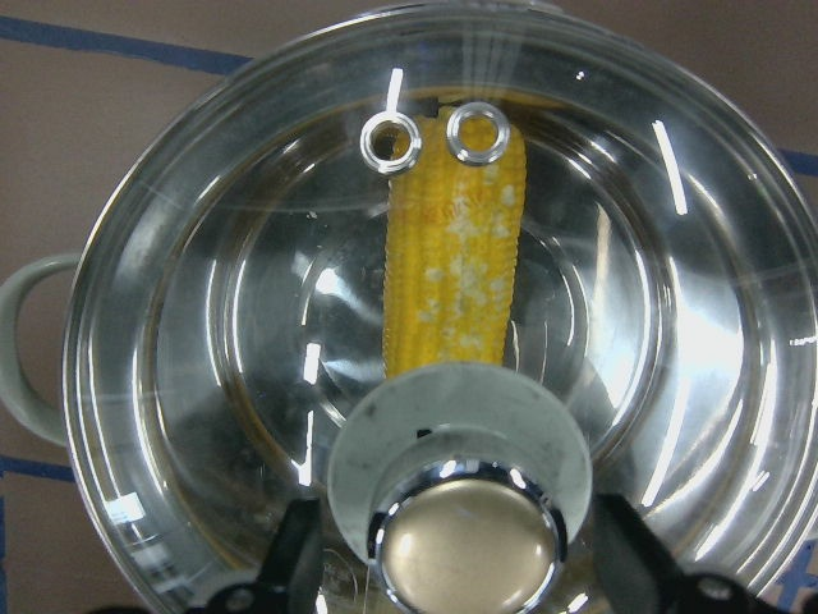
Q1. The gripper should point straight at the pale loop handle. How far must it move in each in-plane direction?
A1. left 0.143 meters, then up 0.021 meters

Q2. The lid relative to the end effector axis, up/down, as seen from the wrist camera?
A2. up 0.091 meters

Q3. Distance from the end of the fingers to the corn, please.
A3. 0.101 meters

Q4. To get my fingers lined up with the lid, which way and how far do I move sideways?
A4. right 0.071 meters

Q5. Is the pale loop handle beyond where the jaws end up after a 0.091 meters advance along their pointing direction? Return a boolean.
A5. false

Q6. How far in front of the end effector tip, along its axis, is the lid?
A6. 0.090 meters

